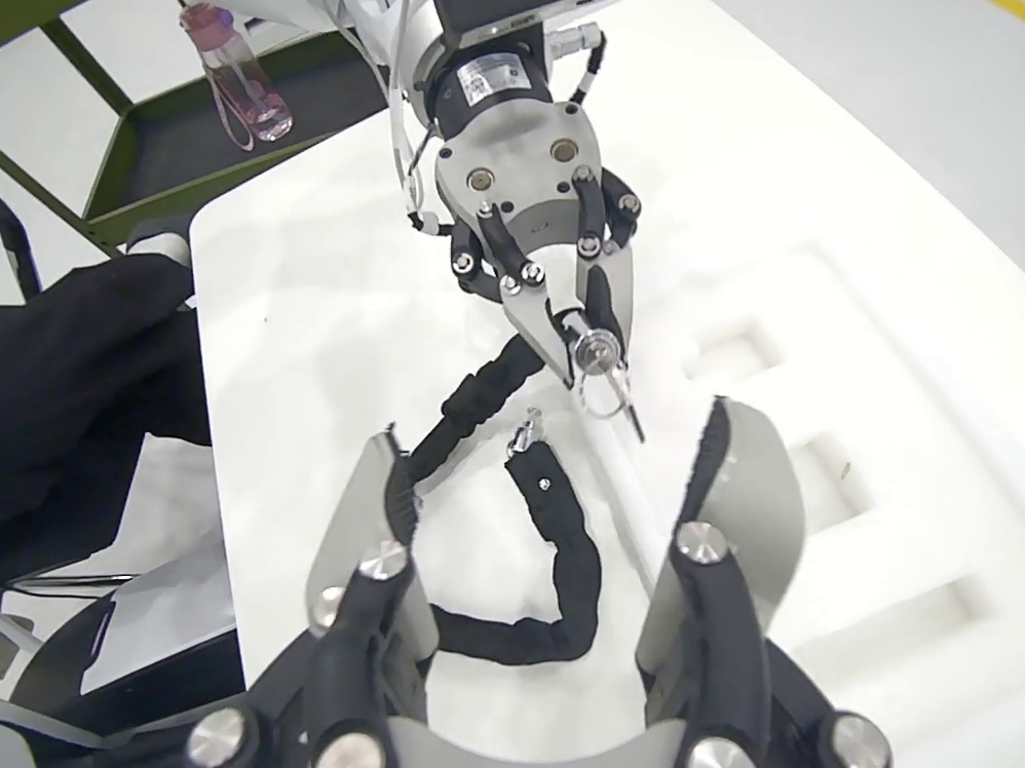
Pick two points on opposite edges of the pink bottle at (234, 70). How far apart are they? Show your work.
Actual size ≈ 8.9 cm
Edges: (208, 82), (258, 60)
Size in pixels = sqrt((258 - 208)^2 + (82 - 60)^2) = 55 px
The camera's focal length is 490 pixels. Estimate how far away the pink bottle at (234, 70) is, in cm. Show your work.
Depth = focal length * actual size / size in pixels = 490 * 8.9 / 55 = 79.3 cm
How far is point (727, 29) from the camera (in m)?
0.45
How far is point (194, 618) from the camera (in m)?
0.57
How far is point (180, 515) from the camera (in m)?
1.05
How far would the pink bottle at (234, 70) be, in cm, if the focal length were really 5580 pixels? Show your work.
Depth = focal length * actual size / size in pixels = 5580 * 8.9 / 55 = 902.9 cm
